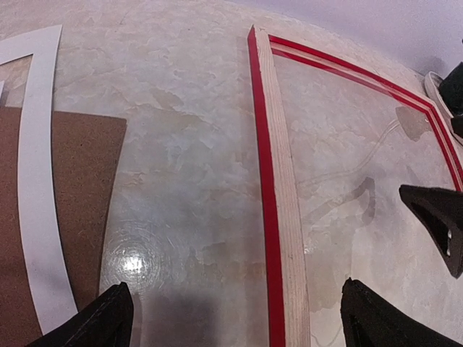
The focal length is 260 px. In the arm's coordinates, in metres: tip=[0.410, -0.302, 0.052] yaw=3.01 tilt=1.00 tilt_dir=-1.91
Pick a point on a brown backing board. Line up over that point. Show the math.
Brown backing board: at (87, 141)
Going straight down, the gripper lands at: (211, 301)
Error right in the picture ≈ -0.085 m
Error up in the picture ≈ 0.089 m
Picture right, in the arm's axes = (cos(yaw), sin(yaw)) = (cos(3.01), sin(3.01)) = (-0.991, 0.131)
Picture up, in the arm's axes = (-sin(yaw), cos(yaw)) = (-0.131, -0.991)
Move = error right * picture right + error up * picture up = -0.085 * (-0.991, 0.131) + 0.089 * (-0.131, -0.991) = (0.073, -0.099) m
Target = tip + move = (0.410, -0.302) + (0.073, -0.099) = (0.483, -0.401) m
Length of the move = sqrt(0.073^2 + (-0.099)^2) = 0.123 m
Lined up to begin with (within 0.02 m)? 0.123 >= 0.02, so no
